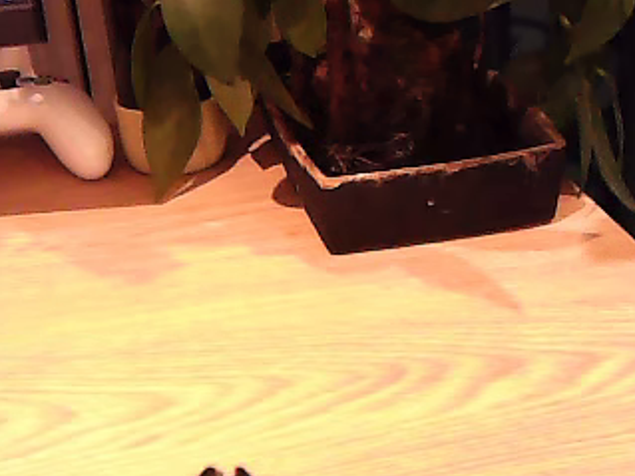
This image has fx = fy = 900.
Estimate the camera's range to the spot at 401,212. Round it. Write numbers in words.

Forty-four centimetres.

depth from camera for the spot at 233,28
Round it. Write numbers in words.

Forty-one centimetres.

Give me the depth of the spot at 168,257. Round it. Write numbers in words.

Forty-five centimetres.

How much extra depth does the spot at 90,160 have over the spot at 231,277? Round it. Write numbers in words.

Ten centimetres.

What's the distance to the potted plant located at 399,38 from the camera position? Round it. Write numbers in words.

Forty-eight centimetres.

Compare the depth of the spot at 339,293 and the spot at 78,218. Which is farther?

The spot at 78,218.

